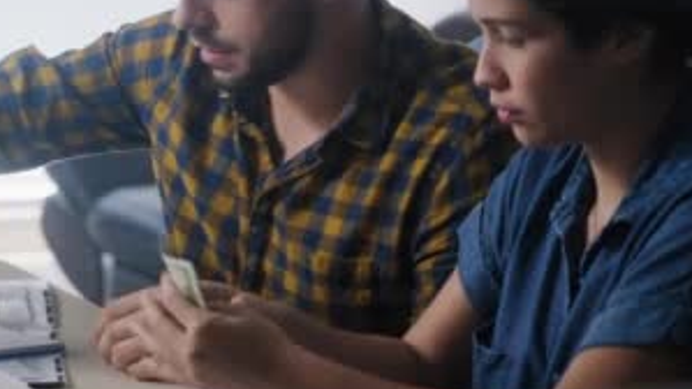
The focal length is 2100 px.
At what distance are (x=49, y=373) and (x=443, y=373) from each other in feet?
1.33

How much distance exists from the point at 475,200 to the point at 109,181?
7.86 feet

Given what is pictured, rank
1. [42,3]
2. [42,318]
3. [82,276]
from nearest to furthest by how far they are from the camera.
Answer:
1. [42,318]
2. [82,276]
3. [42,3]

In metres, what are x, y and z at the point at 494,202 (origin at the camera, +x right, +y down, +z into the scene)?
(0.15, 0.01, 2.08)

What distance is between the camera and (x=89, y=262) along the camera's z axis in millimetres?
4606

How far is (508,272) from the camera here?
2.03 meters

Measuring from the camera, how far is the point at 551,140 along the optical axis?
189 cm

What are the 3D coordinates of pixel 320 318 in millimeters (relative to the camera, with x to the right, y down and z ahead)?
(-28, 138, 2345)

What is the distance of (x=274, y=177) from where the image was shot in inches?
92.5

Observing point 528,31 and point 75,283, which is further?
point 75,283

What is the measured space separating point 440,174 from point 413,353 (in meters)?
0.23

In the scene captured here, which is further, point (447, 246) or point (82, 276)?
point (82, 276)

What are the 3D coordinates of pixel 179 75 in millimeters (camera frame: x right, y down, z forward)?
(-198, -142, 2490)

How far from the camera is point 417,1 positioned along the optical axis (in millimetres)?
5516

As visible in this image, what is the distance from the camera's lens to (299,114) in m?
2.40

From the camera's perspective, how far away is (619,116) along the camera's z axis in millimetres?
1891

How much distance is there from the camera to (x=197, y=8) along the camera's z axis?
2.38m

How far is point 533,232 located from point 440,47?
0.42m

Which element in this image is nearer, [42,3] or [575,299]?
[575,299]

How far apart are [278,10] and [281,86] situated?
90mm

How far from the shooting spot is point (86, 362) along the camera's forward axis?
80.7 inches

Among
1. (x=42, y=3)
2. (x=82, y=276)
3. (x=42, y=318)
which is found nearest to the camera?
(x=42, y=318)
